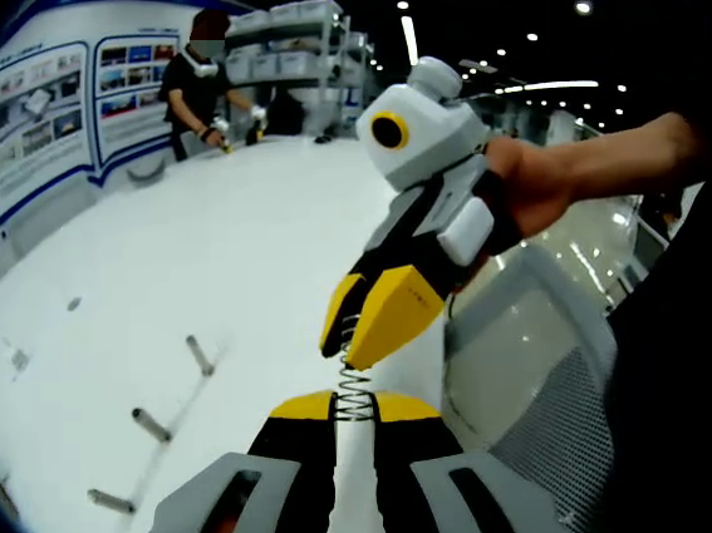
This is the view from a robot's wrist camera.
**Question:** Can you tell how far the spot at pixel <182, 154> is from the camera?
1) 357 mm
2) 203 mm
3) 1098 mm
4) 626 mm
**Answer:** 3) 1098 mm

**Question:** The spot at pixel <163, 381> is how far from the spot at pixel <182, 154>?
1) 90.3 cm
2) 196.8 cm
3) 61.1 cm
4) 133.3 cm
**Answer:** 4) 133.3 cm

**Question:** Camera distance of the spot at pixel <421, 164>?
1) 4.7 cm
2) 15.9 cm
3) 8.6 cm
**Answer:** 2) 15.9 cm

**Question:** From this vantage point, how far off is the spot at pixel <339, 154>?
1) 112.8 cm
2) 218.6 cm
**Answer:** 1) 112.8 cm

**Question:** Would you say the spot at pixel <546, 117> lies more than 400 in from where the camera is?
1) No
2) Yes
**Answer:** 1) No

